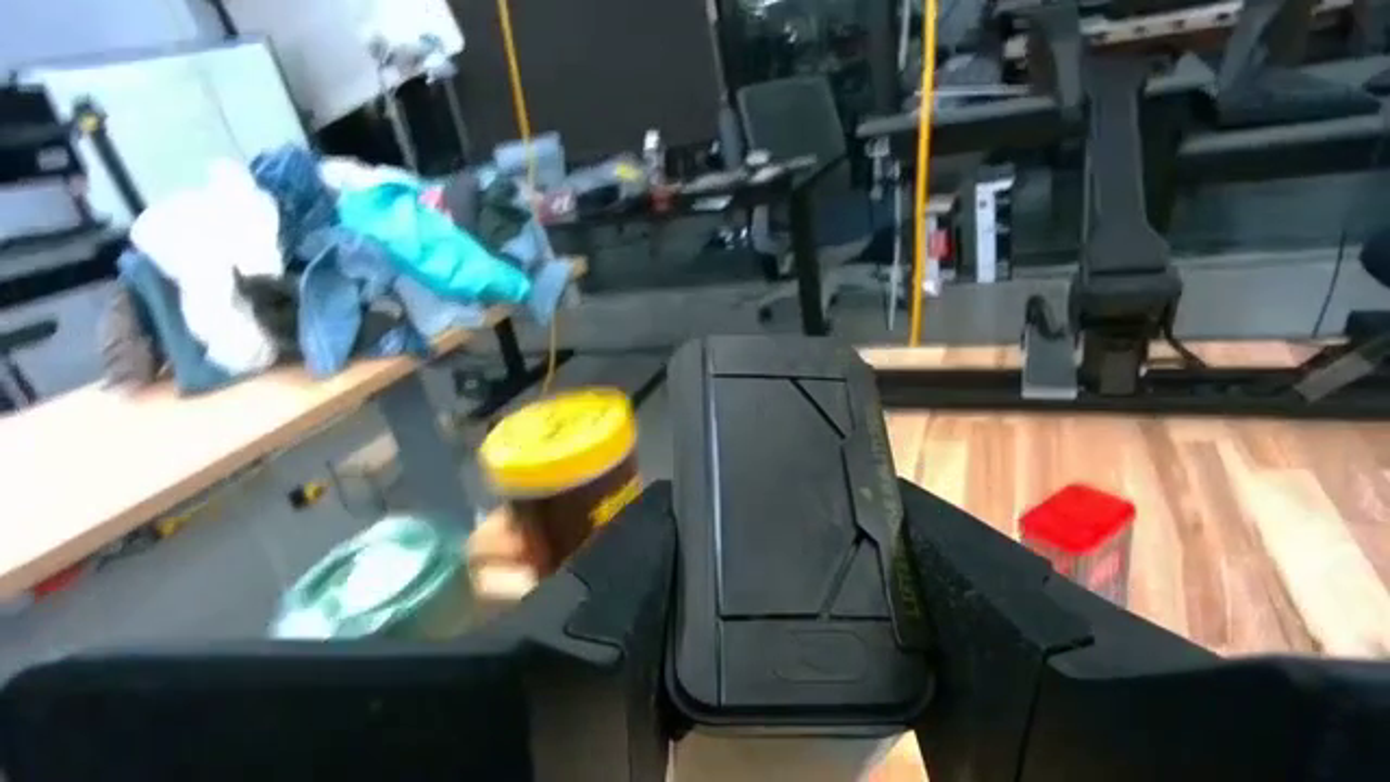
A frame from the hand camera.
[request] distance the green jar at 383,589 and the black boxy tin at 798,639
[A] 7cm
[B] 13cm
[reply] [B]
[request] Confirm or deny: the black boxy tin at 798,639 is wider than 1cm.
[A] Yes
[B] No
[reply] [A]
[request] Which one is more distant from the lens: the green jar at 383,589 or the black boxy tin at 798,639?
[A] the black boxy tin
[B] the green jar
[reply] [B]
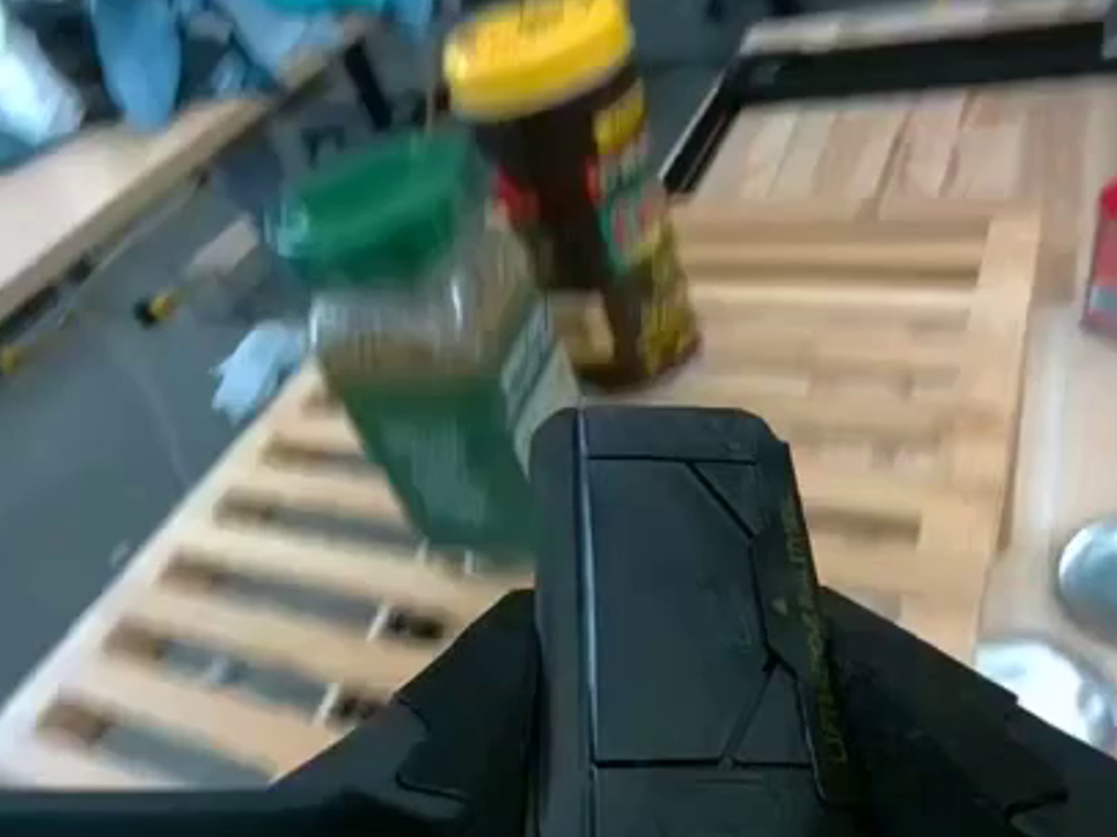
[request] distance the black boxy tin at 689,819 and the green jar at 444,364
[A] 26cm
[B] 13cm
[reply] [B]
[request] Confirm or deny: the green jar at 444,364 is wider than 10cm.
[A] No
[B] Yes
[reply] [A]
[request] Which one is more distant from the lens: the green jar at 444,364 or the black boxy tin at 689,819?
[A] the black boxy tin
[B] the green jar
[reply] [B]
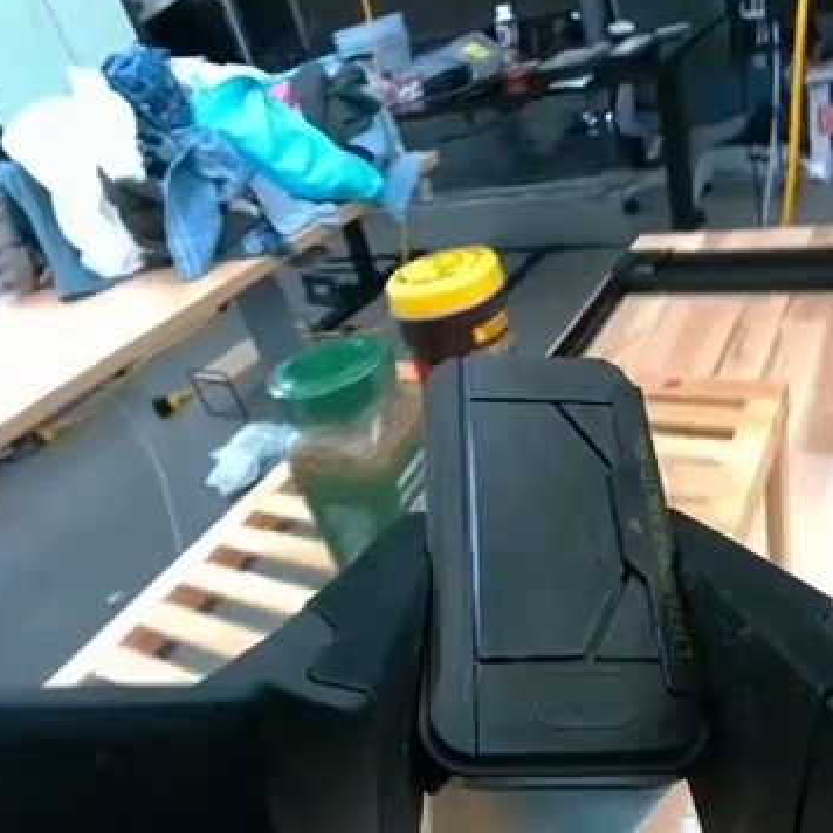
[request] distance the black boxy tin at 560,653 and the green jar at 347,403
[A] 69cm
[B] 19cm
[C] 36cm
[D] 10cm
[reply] [B]
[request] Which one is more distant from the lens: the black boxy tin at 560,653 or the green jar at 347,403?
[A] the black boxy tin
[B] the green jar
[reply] [B]
